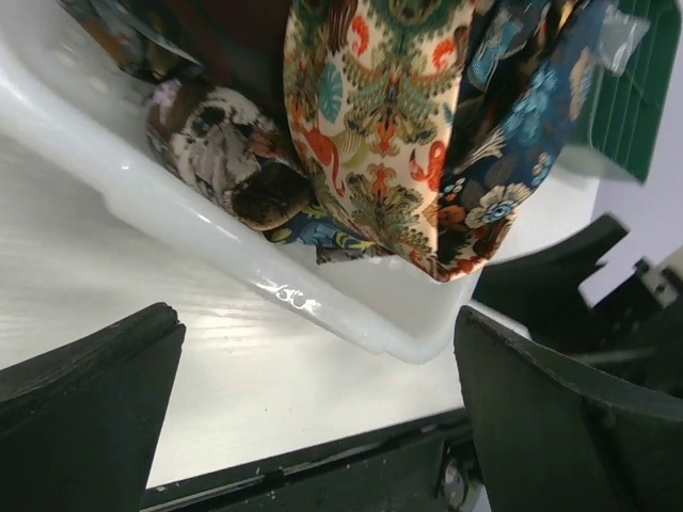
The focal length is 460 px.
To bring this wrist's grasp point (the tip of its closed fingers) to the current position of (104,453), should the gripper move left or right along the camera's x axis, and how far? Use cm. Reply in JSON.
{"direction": "left", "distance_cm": 4.3}

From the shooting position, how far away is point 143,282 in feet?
0.76

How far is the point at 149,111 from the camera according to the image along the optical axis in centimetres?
17.9

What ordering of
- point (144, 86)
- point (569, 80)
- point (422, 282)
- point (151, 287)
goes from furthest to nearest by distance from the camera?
point (422, 282) → point (151, 287) → point (144, 86) → point (569, 80)

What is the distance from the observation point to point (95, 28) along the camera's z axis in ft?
0.58

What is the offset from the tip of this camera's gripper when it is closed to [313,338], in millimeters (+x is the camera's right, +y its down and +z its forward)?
(-12, 42, 186)

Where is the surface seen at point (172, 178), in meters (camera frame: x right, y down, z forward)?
(-0.048, -0.022, 0.130)

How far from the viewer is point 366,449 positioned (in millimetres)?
425

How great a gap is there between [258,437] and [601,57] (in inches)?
13.07

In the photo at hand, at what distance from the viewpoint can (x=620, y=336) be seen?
11.22 inches

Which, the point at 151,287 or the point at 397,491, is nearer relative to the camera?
the point at 151,287

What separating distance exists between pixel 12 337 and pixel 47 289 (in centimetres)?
2.4

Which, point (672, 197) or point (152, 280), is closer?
point (152, 280)

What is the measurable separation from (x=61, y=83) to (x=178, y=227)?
0.11 m

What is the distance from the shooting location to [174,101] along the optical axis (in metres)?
0.17

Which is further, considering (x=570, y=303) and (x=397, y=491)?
(x=397, y=491)

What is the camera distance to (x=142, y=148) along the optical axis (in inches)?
8.66

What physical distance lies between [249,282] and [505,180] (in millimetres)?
92

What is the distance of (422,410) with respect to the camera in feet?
1.57

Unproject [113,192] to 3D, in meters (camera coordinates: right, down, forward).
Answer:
(-0.059, -0.016, 0.117)

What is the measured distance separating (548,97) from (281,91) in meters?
0.09

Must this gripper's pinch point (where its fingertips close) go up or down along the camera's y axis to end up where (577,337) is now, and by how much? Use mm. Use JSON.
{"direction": "down", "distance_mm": 36}

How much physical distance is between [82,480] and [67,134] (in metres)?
0.08

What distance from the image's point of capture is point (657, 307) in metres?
0.27

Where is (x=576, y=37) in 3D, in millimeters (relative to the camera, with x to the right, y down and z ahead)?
(77, -71, 153)

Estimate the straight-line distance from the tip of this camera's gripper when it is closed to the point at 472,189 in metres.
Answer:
0.07

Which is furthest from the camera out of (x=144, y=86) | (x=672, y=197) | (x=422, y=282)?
(x=672, y=197)
